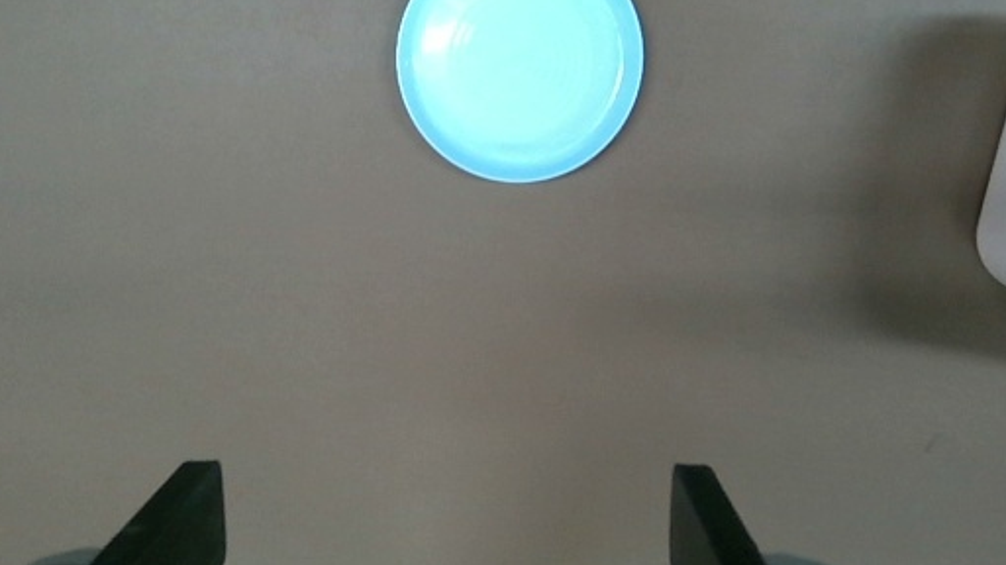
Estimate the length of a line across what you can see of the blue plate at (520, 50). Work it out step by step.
Actual size ≈ 18.3 cm
Edges: (399, 56), (642, 56)
Size in pixels = 642 − 399 = 243 px
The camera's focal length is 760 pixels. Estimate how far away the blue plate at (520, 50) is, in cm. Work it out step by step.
Distance = focal length × actual size / size in pixels = 760 × 18.3 / 243 = 57.2 cm
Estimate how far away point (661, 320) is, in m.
0.614
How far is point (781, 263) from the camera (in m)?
0.601
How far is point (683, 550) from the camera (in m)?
0.143
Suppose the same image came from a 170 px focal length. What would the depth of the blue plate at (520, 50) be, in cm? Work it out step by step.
Distance = focal length × actual size / size in pixels = 170 × 18.3 / 243 = 12.8 cm
